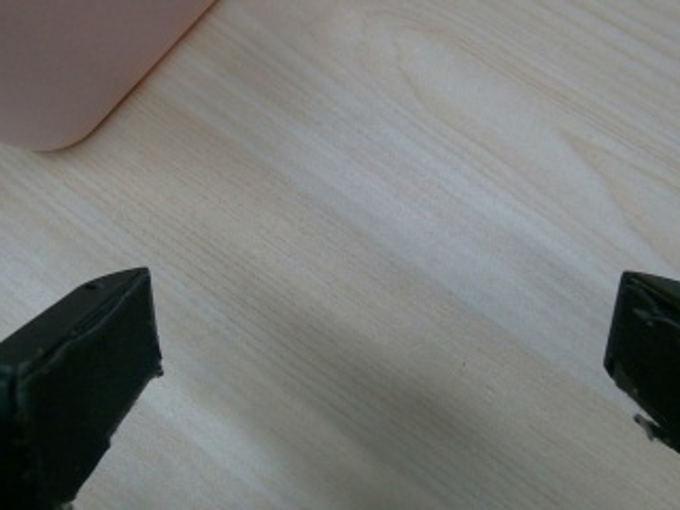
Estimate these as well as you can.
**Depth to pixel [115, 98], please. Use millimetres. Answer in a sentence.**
Pixel [115, 98] appears at a camera distance of 153 millimetres.

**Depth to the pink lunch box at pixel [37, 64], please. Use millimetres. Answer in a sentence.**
The pink lunch box at pixel [37, 64] appears at a camera distance of 123 millimetres.

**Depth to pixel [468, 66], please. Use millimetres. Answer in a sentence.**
Pixel [468, 66] appears at a camera distance of 163 millimetres.

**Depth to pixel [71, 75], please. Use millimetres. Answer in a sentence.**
Pixel [71, 75] appears at a camera distance of 133 millimetres.

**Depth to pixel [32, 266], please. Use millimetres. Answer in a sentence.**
Pixel [32, 266] appears at a camera distance of 144 millimetres.

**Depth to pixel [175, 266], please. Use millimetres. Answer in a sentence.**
Pixel [175, 266] appears at a camera distance of 144 millimetres.

